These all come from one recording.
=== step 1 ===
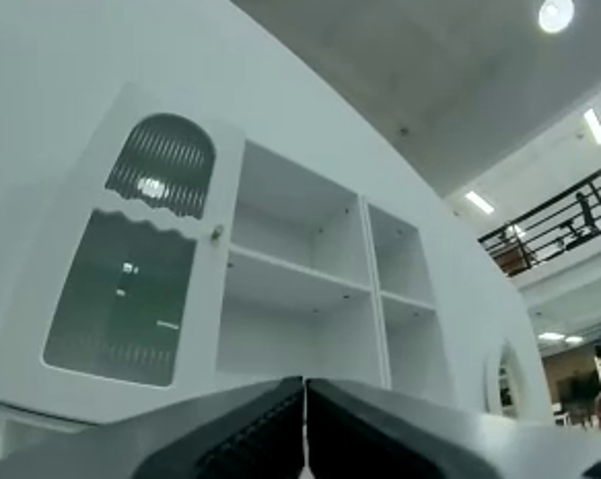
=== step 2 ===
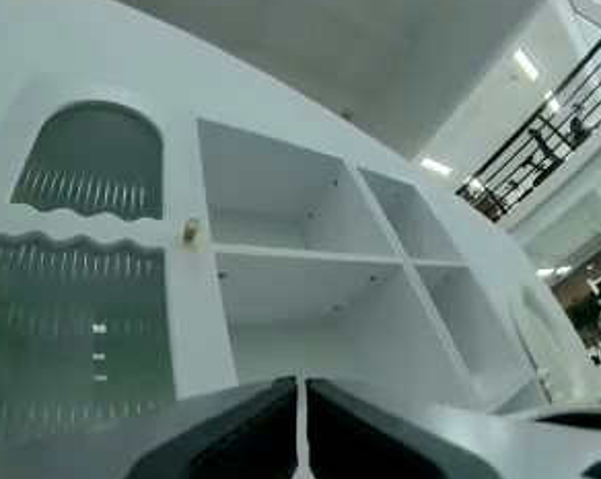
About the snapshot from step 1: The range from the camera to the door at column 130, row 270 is forty-five centimetres.
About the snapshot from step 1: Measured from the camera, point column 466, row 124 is five hundred nine centimetres away.
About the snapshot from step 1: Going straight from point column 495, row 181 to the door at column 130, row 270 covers six hundred fifty-five centimetres.
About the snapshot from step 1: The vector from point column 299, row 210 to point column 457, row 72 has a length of five hundred six centimetres.
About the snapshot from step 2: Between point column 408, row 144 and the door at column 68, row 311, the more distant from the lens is point column 408, row 144.
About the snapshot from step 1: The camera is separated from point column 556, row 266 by three hundred fifty-five centimetres.
